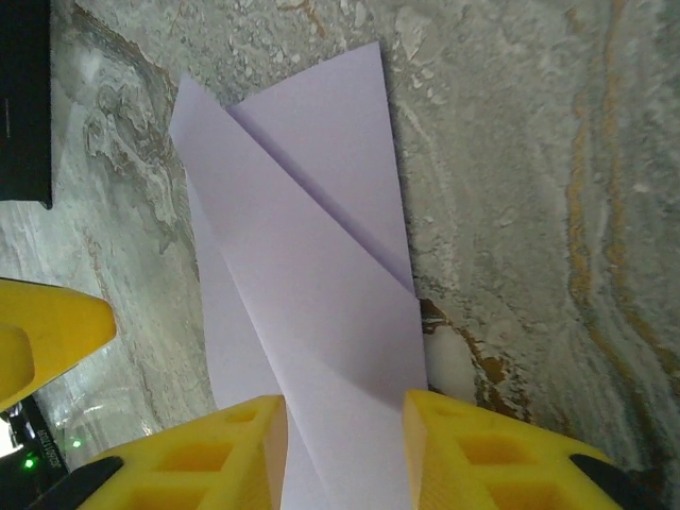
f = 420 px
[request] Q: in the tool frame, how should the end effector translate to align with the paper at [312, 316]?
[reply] 9 mm to the left, 7 mm up
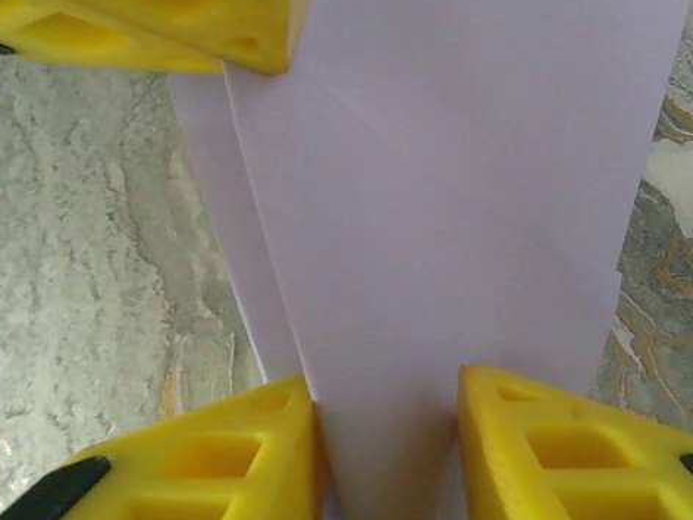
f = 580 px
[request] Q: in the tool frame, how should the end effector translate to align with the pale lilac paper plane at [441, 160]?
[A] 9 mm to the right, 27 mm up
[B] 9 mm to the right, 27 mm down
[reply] A
